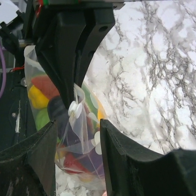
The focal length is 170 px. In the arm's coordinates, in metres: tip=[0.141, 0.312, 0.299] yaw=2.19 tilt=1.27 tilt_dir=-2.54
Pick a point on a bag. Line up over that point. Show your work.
Bag: at (78, 138)
Where the gripper would land: (79, 135)
Offset right in the picture ≈ -0.001 m
Offset up in the picture ≈ -0.002 m
Picture right, in the arm's axes = (cos(yaw), sin(yaw)) = (cos(2.19), sin(2.19)) = (-0.580, 0.814)
Picture up, in the arm's axes = (-sin(yaw), cos(yaw)) = (-0.814, -0.580)
Move = offset right × picture right + offset up × picture up = -0.001 × (-0.580, 0.814) + (-0.002) × (-0.814, -0.580) = (0.002, 0.000) m
Goal = tip + move = (0.141, 0.312) + (0.002, 0.000) = (0.143, 0.312) m
Length of the move = √(0.002² + 0.000²) = 0.002 m
Lined up to begin with (within 0.02 m)? 0.002 < 0.02, so yes
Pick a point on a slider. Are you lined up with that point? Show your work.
Slider: at (74, 110)
Where the gripper would land: (79, 135)
Offset right in the picture ≈ -0.005 m
Offset up in the picture ≈ 0.018 m
Picture right, in the arm's axes = (cos(yaw), sin(yaw)) = (cos(2.19), sin(2.19)) = (-0.580, 0.814)
Picture up, in the arm's axes = (-sin(yaw), cos(yaw)) = (-0.814, -0.580)
Move = offset right × picture right + offset up × picture up = -0.005 × (-0.580, 0.814) + 0.018 × (-0.814, -0.580) = (-0.012, -0.015) m
Goal = tip + move = (0.141, 0.312) + (-0.012, -0.015) = (0.129, 0.297) m
Length of the move = √((-0.012)² + (-0.015)²) = 0.019 m
Lined up (within 0.02 m)? 0.019 < 0.02, so yes
